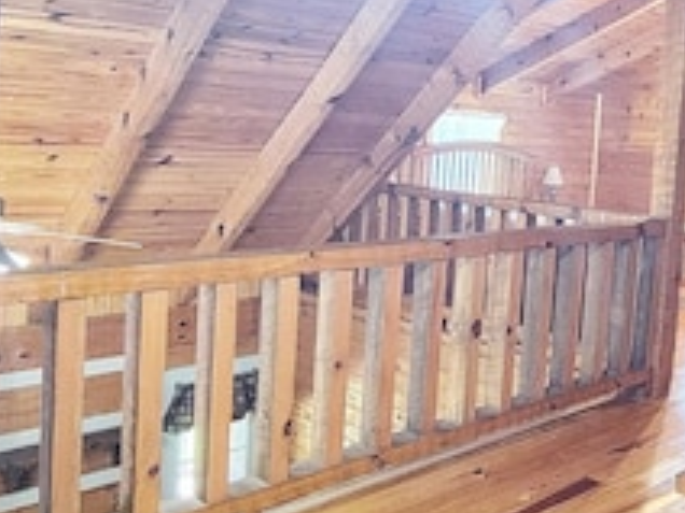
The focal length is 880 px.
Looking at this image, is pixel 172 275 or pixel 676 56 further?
pixel 676 56

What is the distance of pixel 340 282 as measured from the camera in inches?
106

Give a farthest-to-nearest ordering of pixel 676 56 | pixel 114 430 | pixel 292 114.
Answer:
pixel 114 430 → pixel 292 114 → pixel 676 56

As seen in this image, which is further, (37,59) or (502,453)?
(37,59)

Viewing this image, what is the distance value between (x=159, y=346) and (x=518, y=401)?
155 centimetres

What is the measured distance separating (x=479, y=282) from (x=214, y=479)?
1.16 metres

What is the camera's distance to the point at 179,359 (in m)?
6.66

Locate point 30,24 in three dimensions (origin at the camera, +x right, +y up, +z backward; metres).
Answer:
(-1.21, 0.95, -3.76)

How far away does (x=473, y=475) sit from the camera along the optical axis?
10.2ft

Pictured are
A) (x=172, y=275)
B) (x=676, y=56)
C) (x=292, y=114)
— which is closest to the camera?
(x=172, y=275)

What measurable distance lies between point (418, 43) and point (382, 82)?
1.25 ft

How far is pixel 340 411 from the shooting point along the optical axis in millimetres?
2799

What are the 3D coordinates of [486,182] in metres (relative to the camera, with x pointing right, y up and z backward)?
(1.70, 0.87, -9.91)

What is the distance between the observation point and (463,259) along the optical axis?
10.4 feet

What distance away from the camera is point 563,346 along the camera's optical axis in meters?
3.56

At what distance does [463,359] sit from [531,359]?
371 mm

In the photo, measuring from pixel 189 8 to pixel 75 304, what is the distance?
6.61 feet

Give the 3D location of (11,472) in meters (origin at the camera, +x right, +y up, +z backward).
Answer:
(-2.12, -1.41, -6.56)

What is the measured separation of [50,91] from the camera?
4238 mm

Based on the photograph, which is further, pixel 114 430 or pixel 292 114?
pixel 114 430

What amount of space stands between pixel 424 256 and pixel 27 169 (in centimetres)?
261

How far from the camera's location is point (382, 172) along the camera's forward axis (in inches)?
232

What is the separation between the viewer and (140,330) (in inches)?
92.6
